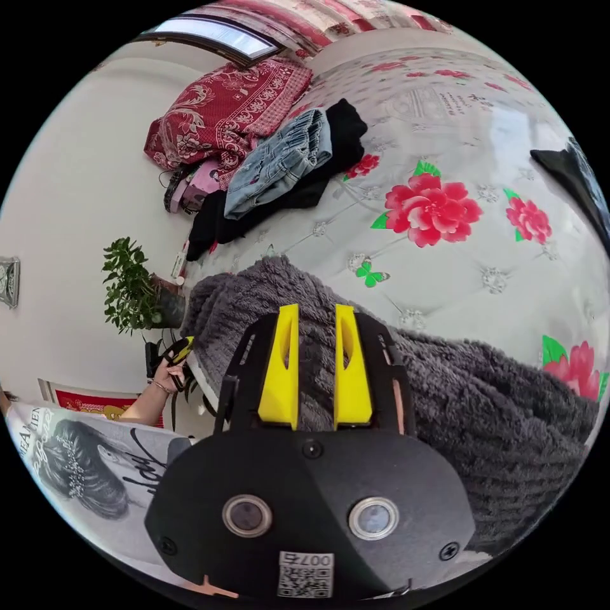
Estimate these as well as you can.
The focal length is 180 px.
Query: Which of the spot at pixel <300, 187> and the spot at pixel <312, 166> is at the greater distance from the camera?
Result: spot at pixel <300, 187>
Query: Based on this photo, what's the distance between the spot at pixel <312, 166> and the spot at pixel <394, 309>? (Unit: mm)
Result: 343
Query: Relative to the camera, is the spot at pixel <269, 208> nearer than the spot at pixel <394, 309>? (Y/N)
Result: N
Query: So how far away from us is the spot at pixel <438, 201> in this picture? (Unit: mm)
Result: 211
Query: The spot at pixel <157, 265> or the spot at pixel <252, 258>, farther from camera?
Result: spot at pixel <157, 265>
